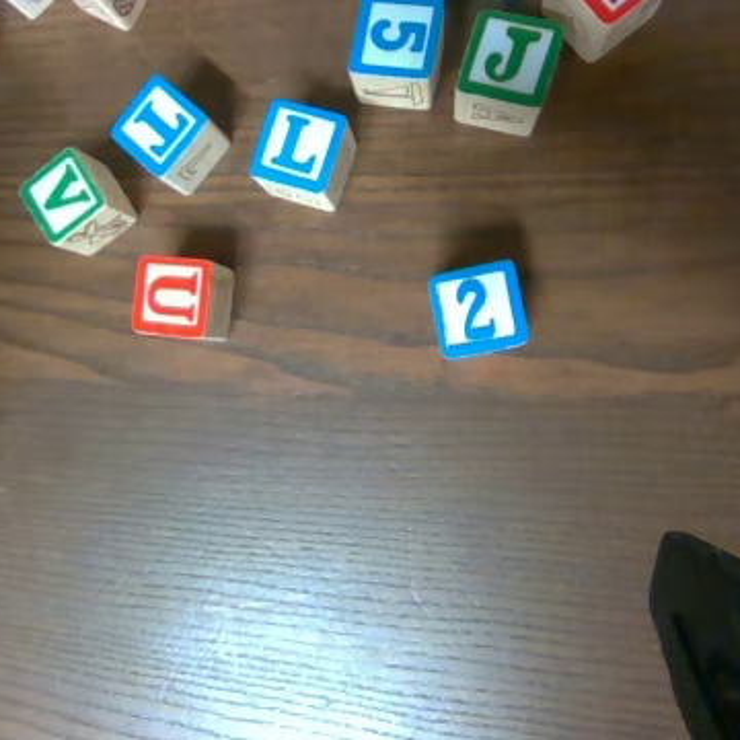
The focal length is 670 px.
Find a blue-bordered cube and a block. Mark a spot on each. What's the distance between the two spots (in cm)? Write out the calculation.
Blue-bordered cube: at (169, 136), depth ≈ 25.5 cm
Block: at (508, 64), depth ≈ 22.7 cm
Gap in the image plane ≈ 12.2 cm
Depth gap = 25.5 − 22.7 = 2.8 cm
Straight-line distance = √(gap in the image plane² + depth gap²) = √(12.2² + 2.8²) = 12.5 cm
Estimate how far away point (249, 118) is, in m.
0.28
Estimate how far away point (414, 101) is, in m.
0.26
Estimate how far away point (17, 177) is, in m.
0.30
